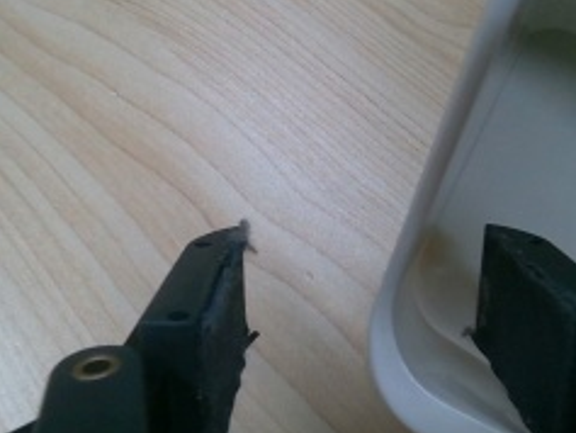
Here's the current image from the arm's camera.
Q: Along the viewing direction, how far away is the point at <253, 62>? Use m. Digits only.
A: 0.19
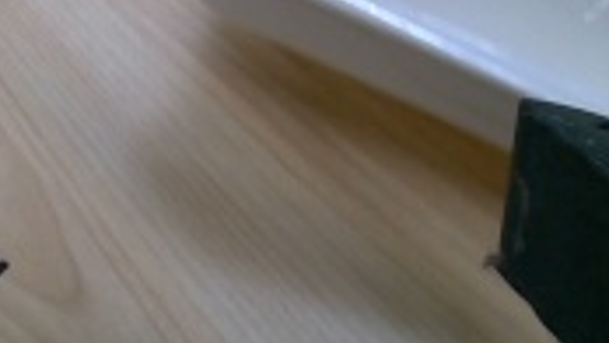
Q: Along the viewing direction, how far away is the point at <236, 309>? Use m. Digits only.
A: 0.16
